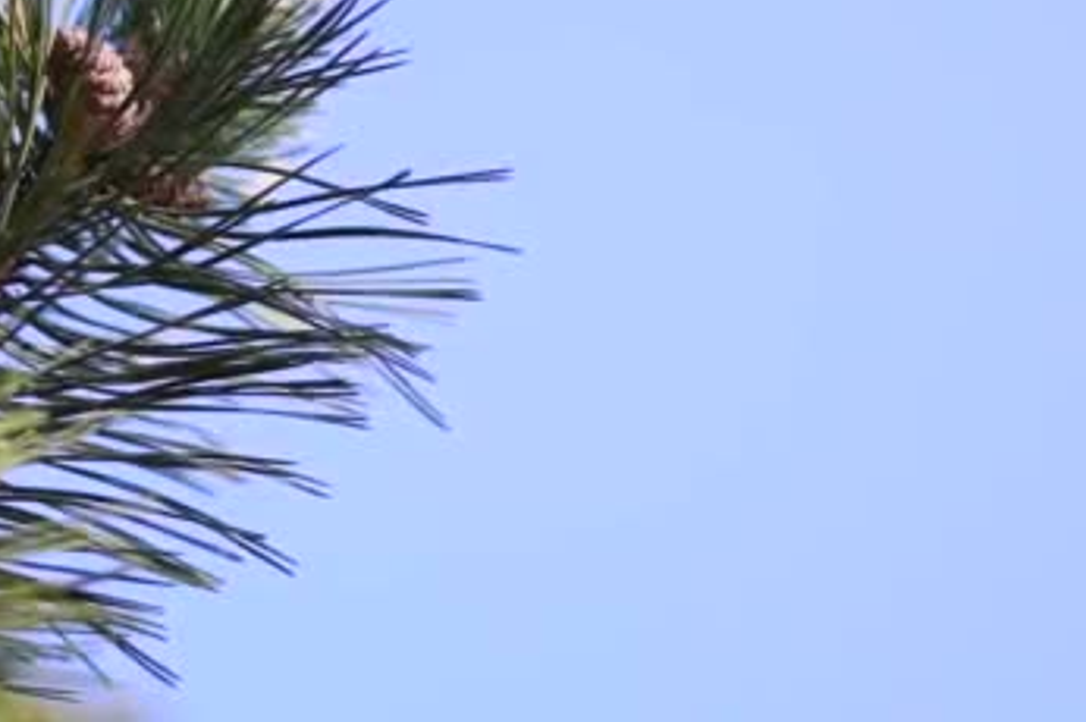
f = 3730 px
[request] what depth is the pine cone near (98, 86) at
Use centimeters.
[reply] Maybe 125.0 centimeters.
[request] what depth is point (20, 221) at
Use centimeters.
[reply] Maybe 121.2 centimeters.
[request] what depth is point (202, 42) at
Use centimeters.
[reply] Maybe 124.6 centimeters.
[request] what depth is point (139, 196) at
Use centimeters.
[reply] Maybe 126.9 centimeters.
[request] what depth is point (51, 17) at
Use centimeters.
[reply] Maybe 128.7 centimeters.
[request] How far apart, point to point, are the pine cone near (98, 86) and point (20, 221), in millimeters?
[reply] About 63 millimeters.
